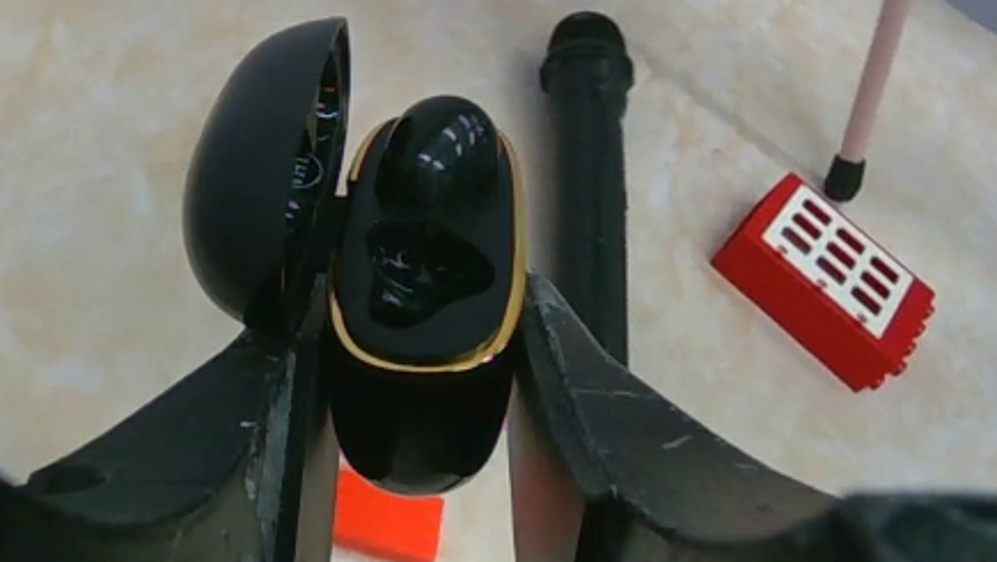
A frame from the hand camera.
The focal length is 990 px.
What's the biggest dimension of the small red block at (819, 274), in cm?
10.0 centimeters end to end.

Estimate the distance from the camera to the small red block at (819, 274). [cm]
Around 48.9 centimeters.

